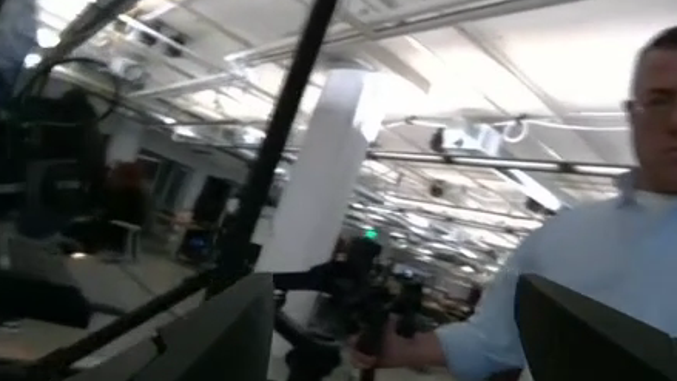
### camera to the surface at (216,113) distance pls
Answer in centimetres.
~468 centimetres

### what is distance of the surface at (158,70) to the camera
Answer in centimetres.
~455 centimetres

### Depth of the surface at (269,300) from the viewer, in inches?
~4 inches

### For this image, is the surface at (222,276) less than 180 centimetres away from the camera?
yes

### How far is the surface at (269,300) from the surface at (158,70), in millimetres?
~4864 millimetres

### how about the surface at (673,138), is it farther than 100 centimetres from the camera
no

